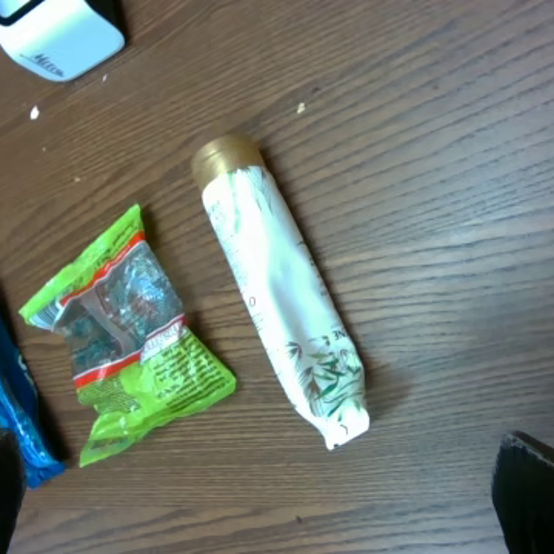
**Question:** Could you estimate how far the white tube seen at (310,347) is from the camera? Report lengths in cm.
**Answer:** Approximately 30.0 cm.

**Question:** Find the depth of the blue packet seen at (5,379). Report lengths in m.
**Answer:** Approximately 0.454 m.

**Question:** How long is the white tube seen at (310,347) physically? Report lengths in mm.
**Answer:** Approximately 200 mm.

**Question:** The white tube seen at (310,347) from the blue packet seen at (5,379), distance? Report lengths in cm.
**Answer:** Approximately 30.8 cm.

